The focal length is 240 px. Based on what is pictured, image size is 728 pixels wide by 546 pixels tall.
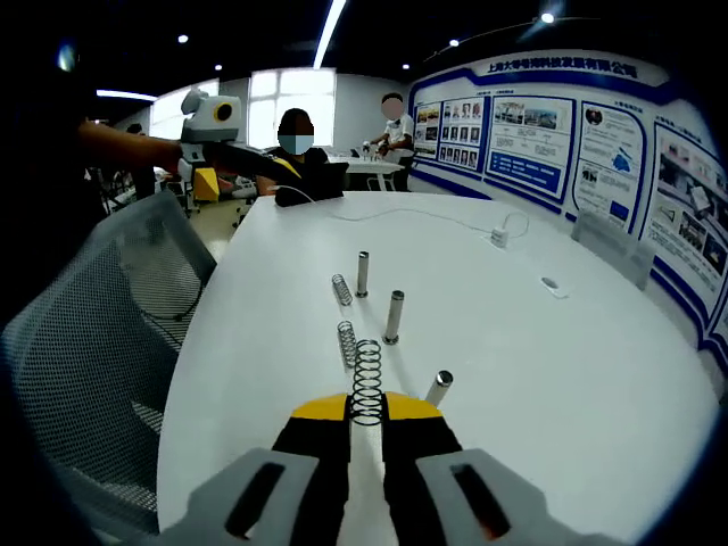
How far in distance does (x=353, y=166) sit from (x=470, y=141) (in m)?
1.767

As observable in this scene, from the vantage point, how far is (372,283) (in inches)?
13.06

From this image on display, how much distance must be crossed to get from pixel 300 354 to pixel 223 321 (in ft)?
0.360

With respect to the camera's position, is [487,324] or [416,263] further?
[416,263]

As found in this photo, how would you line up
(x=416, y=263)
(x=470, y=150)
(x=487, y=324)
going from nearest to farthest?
(x=487, y=324)
(x=416, y=263)
(x=470, y=150)

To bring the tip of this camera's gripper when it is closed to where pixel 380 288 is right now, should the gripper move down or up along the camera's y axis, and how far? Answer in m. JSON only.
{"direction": "up", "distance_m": 0.052}

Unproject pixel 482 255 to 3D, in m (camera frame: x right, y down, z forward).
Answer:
(0.234, -0.052, 0.447)

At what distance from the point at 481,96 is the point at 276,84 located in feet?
11.484

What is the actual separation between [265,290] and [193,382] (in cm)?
16.0

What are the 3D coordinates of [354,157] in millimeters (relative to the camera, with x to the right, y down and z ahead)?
(-185, -1670, 2933)

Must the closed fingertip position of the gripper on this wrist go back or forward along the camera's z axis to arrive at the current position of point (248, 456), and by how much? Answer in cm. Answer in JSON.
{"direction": "back", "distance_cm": 7.7}

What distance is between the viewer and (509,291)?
1.112ft

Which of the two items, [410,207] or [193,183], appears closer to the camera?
[193,183]

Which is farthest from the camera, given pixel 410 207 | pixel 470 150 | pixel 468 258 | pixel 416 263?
pixel 470 150

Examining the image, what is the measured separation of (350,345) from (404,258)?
0.219 metres

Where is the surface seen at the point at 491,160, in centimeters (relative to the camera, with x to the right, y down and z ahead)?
(147.2, -142.9, 231.5)

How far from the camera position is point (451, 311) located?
291 millimetres

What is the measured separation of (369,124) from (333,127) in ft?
2.256

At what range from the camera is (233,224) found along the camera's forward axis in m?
2.620

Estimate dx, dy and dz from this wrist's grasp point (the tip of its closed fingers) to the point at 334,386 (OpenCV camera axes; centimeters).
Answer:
(-3.2, 2.9, 6.6)

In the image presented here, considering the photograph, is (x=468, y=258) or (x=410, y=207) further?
(x=410, y=207)

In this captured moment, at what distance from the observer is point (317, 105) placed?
350.2 cm

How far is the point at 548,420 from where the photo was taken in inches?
5.93

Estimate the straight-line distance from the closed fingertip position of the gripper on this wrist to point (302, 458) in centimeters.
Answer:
7.9

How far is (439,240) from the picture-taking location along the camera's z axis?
49.1 centimetres

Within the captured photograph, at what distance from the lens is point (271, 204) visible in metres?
0.679

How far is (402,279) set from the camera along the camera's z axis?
34.6 cm
